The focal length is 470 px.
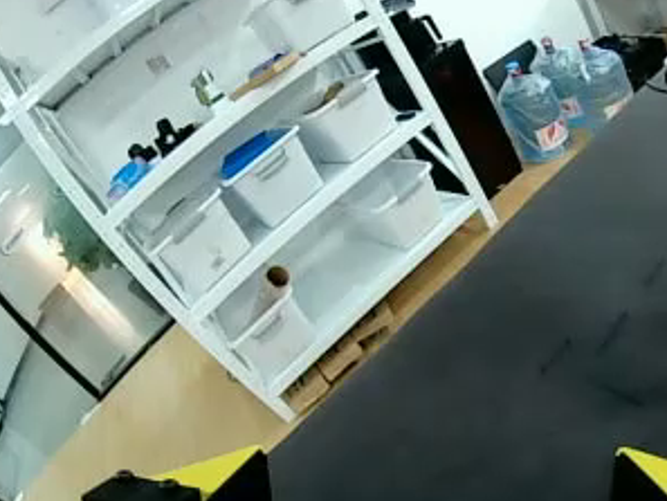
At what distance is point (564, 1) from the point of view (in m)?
2.199

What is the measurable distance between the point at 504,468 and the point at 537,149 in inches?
75.76

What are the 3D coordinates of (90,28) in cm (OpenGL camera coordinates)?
(-95.1, 82.2, -147.0)

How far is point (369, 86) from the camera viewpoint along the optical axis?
1561 mm

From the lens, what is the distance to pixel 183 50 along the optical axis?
169.6 centimetres

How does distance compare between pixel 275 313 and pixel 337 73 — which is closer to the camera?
pixel 275 313

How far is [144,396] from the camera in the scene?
2.560 m

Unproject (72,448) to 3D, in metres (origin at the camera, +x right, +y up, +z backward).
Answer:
(-1.836, -1.249, -2.654)

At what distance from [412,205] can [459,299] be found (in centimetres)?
126.3

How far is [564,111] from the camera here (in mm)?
1916

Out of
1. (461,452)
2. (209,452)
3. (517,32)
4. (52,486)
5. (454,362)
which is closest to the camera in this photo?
(461,452)

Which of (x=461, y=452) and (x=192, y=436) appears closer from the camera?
(x=461, y=452)

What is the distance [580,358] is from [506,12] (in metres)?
2.336

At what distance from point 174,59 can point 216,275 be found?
888mm

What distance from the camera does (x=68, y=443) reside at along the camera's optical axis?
9.091 feet

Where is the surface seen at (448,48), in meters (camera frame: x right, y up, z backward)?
(0.433, 0.835, -1.774)

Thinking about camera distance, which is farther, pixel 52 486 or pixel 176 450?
pixel 52 486

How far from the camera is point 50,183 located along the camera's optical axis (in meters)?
2.584

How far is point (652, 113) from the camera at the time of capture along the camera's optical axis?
1.802 feet

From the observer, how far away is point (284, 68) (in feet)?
4.621

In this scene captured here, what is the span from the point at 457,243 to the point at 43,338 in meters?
2.733

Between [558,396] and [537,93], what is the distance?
184.0 centimetres

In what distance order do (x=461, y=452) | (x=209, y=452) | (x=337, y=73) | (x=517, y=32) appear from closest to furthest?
(x=461, y=452)
(x=209, y=452)
(x=337, y=73)
(x=517, y=32)
